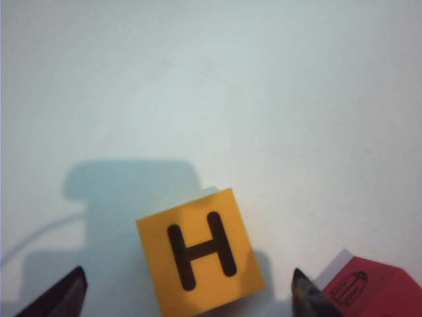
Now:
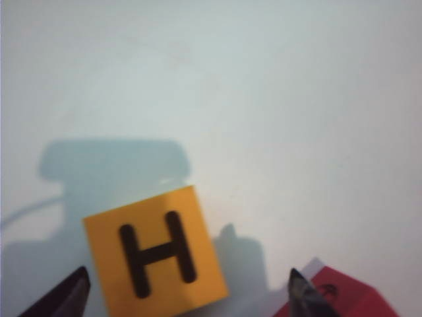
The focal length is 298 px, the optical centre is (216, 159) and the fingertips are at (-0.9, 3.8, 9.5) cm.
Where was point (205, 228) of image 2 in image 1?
[243, 226]
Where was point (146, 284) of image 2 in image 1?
[192, 278]
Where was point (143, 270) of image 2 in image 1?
[189, 265]
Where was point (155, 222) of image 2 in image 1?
[199, 222]
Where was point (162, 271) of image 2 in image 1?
[206, 266]
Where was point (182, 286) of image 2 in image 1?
[224, 280]
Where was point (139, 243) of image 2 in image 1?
[185, 241]
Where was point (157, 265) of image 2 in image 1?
[201, 261]
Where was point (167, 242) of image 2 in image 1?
[209, 239]
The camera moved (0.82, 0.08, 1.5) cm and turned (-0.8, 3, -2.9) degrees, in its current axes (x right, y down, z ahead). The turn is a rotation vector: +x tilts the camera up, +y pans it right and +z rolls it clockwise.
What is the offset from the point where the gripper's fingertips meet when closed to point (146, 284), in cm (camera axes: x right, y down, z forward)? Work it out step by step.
Match in image 1: (192, 278)
Lens distortion: small
Corrected for the turn = (192, 278) rotated by (0.8, -3, 2.9) degrees = (170, 272)
Shift in x = 170 - 146 = 24 px
Pixels from centre = 170 - 216 = -46 px
Depth = (focal length × move right - pixels from centre × move ahead) / shift = (298 × 0.82 - (-46) × 1.5) / 24 = (244.36 - (-69)) / 24 = 313.36 / 24 = 13.1 cm
Right of the camera = (x - centre x) × depth / focal length = (146 - 216) × 13.1 / 298 = -3.1 cm
Down from the camera = (y - centre y) × depth / focal length = (284 - 159) × 13.1 / 298 = 5.5 cm
Offset = (right, down, depth) - fingertips = (-3.1, 5.5, 13.1) - (-0.9, 3.8, 9.5) = (-2.2, 1.7, 3.6) cm
Is that point where the fingertips would close? no
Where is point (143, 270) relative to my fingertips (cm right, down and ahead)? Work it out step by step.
Match in image 1: (189, 265)
Lens distortion: small
Corrected for the turn = (189, 265) rotated by (0.8, -3, 2.9) degrees = (168, 259)
Shift in x = 168 - 143 = 25 px
Pixels from centre = 168 - 216 = -48 px
Depth = (focal length × move right - pixels from centre × move ahead) / shift = (298 × 0.82 - (-48) × 1.5) / 25 = (244.36 - (-72)) / 25 = 316.36 / 25 = 12.7 cm
Right of the camera = (x - centre x) × depth / focal length = (143 - 216) × 12.7 / 298 = -3.1 cm
Down from the camera = (y - centre y) × depth / focal length = (270 - 159) × 12.7 / 298 = 4.7 cm
Offset = (right, down, depth) - fingertips = (-3.1, 4.7, 12.7) - (-0.9, 3.8, 9.5) = (-2.2, 0.9, 3.2) cm
Is that point where the fingertips would close? no
